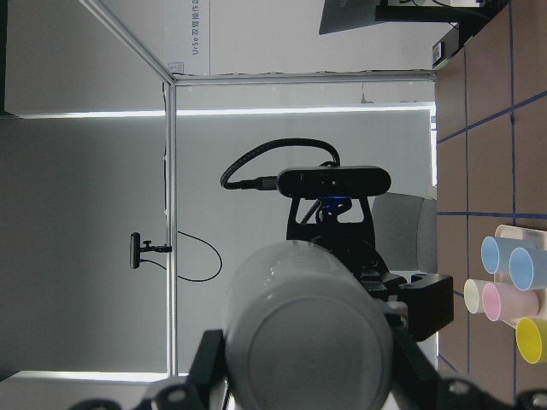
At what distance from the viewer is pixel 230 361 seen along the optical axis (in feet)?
0.430

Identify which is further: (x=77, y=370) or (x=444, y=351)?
(x=77, y=370)

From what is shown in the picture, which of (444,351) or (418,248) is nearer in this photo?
(444,351)

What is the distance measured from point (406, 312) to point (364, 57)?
2.657 metres

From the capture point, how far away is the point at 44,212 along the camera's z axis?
8.760 ft

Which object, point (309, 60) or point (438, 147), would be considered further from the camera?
point (309, 60)

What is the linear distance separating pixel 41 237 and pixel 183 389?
3001 mm

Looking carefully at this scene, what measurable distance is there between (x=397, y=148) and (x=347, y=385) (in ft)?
8.085

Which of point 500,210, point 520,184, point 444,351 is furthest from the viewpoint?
point 444,351

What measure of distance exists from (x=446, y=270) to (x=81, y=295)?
2.330 m

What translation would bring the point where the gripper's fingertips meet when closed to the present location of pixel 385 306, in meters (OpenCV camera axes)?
(0.042, -0.008, 0.034)

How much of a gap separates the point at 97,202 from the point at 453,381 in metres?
2.808

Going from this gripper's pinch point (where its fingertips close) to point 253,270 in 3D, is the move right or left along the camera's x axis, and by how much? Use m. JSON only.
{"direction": "left", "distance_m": 0.021}

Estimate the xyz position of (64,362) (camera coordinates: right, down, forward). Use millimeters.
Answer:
(-1422, 1065, 2671)

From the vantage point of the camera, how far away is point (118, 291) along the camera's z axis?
2625 millimetres

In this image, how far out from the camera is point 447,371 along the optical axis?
1.264 m

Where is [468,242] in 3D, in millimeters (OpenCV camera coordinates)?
(541, 104, 1112)

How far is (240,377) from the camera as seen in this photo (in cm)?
13.6

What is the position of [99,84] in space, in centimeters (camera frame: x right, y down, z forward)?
(-116.4, -79.6, 262.9)

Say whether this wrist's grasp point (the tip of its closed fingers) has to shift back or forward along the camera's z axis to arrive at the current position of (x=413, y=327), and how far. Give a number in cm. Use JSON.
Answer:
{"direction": "forward", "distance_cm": 4.5}

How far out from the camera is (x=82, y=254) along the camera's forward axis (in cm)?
264.6

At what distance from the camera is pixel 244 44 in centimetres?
265.9

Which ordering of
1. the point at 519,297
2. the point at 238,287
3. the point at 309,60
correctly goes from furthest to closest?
1. the point at 309,60
2. the point at 519,297
3. the point at 238,287

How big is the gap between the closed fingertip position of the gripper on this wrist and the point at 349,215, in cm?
22.3

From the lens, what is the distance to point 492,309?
0.815 meters

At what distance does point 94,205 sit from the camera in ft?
8.649

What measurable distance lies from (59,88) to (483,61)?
102.44 inches
